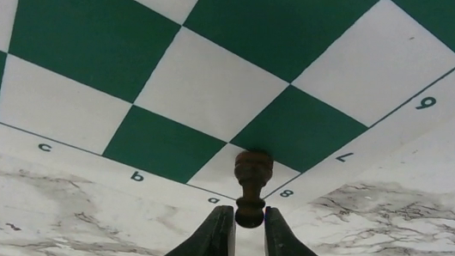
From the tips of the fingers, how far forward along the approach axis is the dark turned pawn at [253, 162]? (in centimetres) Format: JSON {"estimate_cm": 1.2}
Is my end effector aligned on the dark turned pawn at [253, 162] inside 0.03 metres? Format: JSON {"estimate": true}
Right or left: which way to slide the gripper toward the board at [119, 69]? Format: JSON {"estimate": "left"}
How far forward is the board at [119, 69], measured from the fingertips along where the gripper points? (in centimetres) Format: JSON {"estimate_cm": 1.3}
